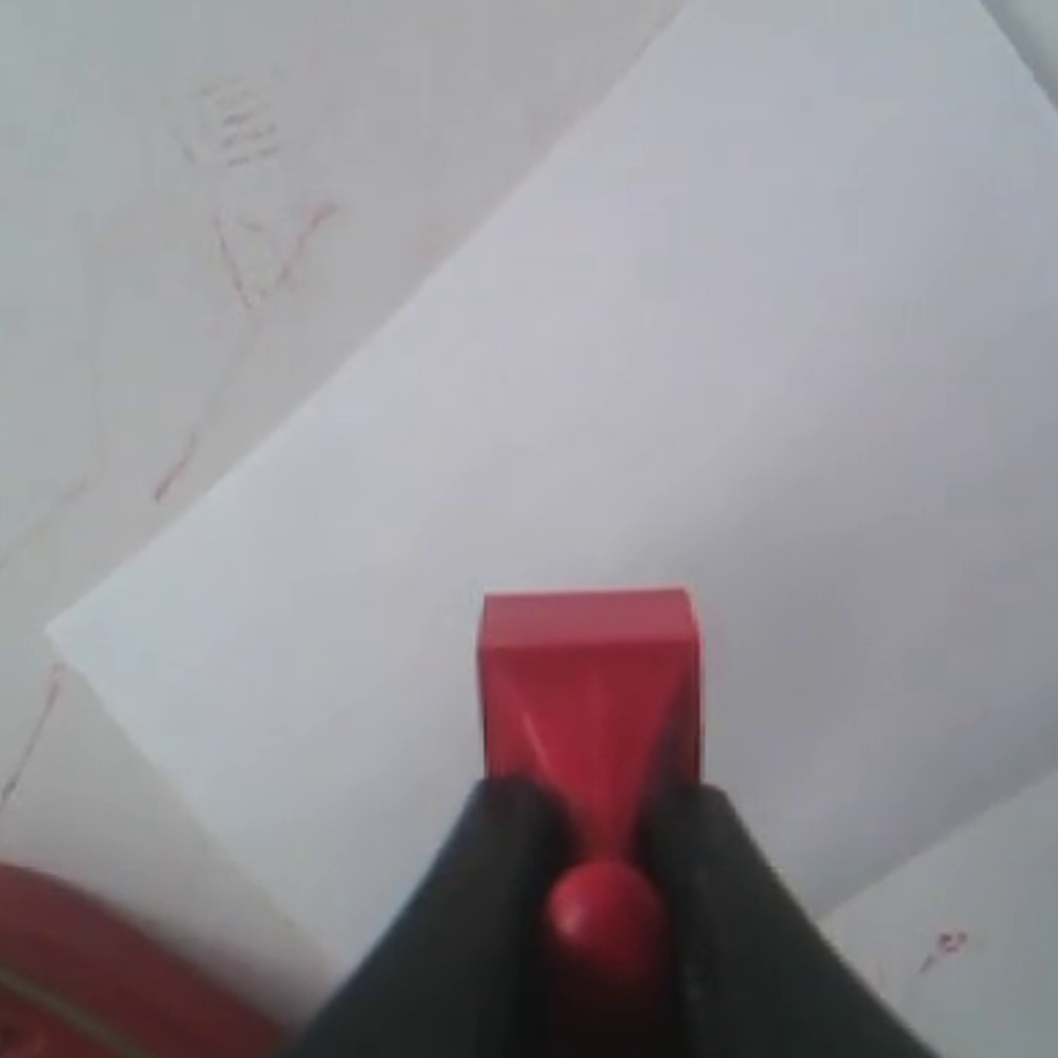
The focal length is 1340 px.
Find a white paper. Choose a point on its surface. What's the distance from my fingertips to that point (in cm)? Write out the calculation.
Where the fingertips would meet: at (608, 968), depth ≈ 12.0 cm
White paper: at (816, 430), depth ≈ 17.2 cm
Forward = object depth - fingertip depth = 17.2 - 12.0 = 5.2 cm
Right of the fingertips ≈ 2.7 cm
Down from the fingertips ≈ -5.4 cm
Straight-line distance = sqrt(forward^2 + right^2 + down^2) = sqrt(5.2^2 + 2.7^2 + (-5.4)^2) = 8.0 cm
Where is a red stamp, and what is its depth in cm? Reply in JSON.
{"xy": [589, 693], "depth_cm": 11.2}
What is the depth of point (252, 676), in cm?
18.1
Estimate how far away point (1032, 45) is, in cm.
16.3
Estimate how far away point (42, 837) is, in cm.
18.8
